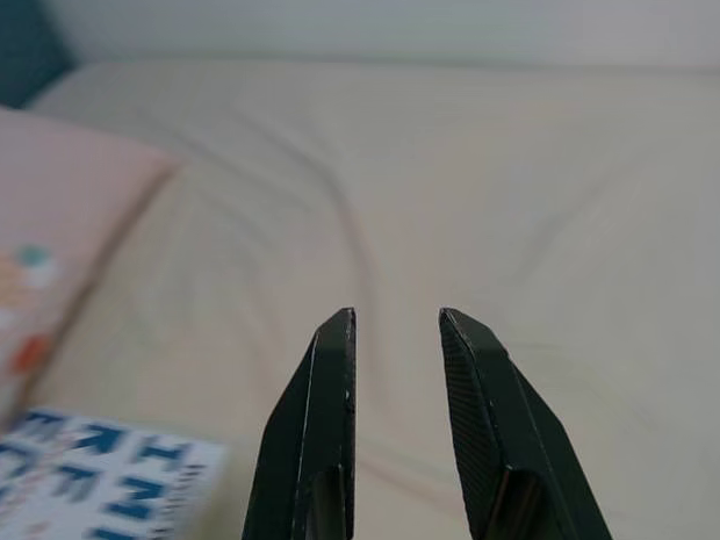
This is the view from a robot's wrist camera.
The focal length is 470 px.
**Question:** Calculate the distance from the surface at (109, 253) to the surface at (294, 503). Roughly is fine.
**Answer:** Best guess: 575 millimetres.

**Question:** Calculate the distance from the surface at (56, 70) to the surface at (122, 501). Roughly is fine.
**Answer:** Best guess: 862 millimetres.

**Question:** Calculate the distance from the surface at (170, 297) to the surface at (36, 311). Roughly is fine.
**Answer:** Best guess: 125 millimetres.

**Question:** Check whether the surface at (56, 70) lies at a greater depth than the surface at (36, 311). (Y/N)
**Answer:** Y

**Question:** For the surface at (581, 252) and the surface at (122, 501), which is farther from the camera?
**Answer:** That would be the surface at (581, 252).

